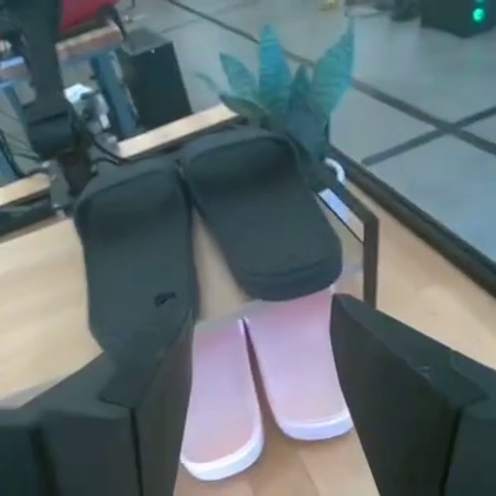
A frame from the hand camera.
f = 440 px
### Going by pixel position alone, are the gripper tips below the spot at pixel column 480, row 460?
no

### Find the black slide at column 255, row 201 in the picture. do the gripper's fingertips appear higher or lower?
lower

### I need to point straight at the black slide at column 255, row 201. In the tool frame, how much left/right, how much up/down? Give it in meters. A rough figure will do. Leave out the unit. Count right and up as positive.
(0.02, -0.03)

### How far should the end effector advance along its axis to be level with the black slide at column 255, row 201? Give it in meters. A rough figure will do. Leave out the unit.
0.24

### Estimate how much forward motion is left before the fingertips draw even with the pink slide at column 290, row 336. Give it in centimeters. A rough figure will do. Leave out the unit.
27

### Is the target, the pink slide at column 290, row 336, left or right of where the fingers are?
right

